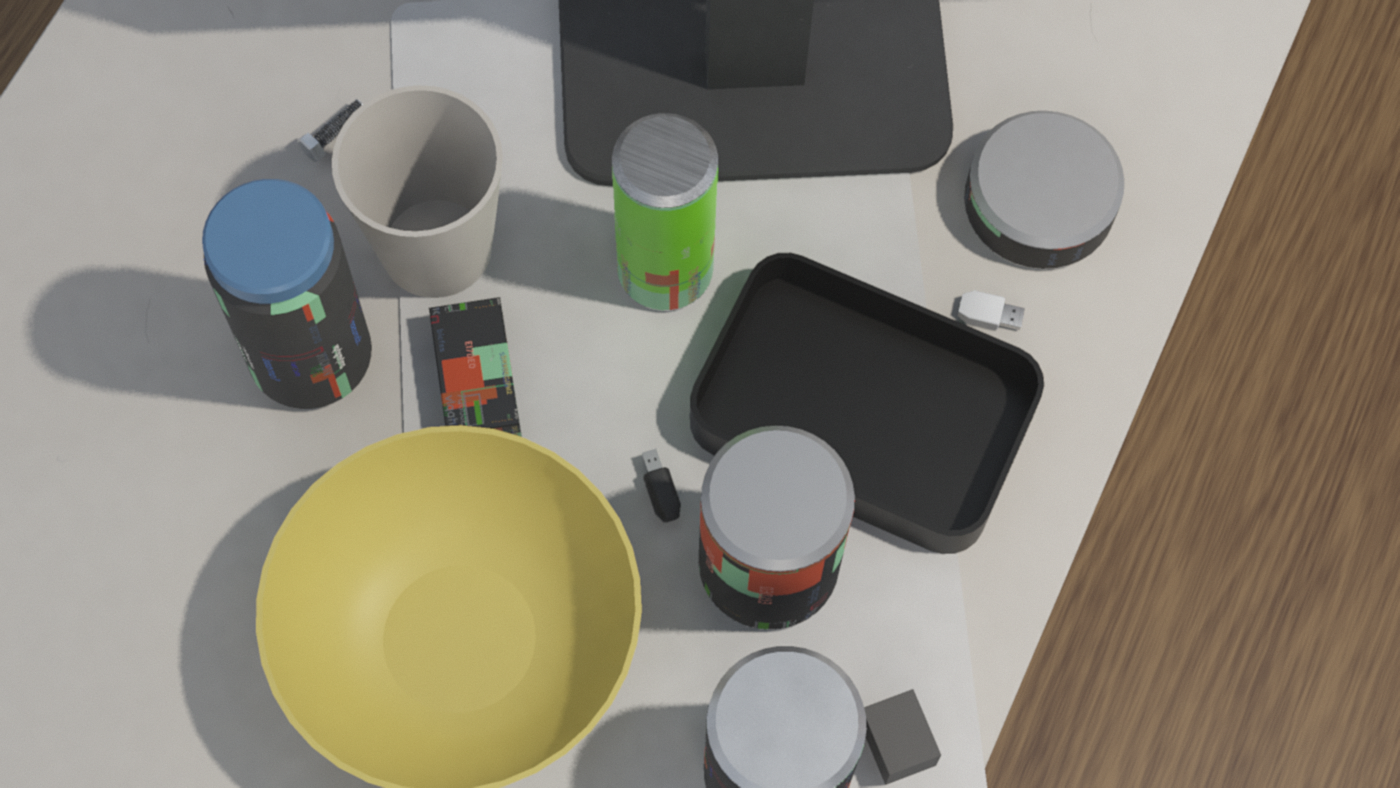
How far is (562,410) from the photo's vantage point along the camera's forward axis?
4.010 ft

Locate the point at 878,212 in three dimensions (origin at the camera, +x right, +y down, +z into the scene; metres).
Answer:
(0.100, -0.102, 1.269)

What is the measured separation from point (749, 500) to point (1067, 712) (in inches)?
32.70

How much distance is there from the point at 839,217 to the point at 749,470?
22.7 centimetres

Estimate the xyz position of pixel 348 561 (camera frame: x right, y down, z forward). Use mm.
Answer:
(-181, 86, 1168)

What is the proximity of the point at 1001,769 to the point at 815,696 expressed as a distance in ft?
2.664

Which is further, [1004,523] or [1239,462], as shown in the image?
[1239,462]

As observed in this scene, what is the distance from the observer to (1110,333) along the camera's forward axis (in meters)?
1.246

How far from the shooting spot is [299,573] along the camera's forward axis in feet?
3.756

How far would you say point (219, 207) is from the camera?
43.29 inches

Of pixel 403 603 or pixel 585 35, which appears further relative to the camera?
pixel 585 35

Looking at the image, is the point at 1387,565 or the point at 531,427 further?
the point at 1387,565

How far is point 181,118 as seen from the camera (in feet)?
4.226

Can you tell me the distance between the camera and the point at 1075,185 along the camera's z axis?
124.0cm

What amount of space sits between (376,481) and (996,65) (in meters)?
0.436

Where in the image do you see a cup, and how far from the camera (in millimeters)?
(422, 185), 1250 millimeters

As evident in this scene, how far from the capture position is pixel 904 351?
1.235 metres

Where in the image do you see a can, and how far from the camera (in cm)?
(773, 526), 108.3 cm

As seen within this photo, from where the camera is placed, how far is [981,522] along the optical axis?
1.170 meters
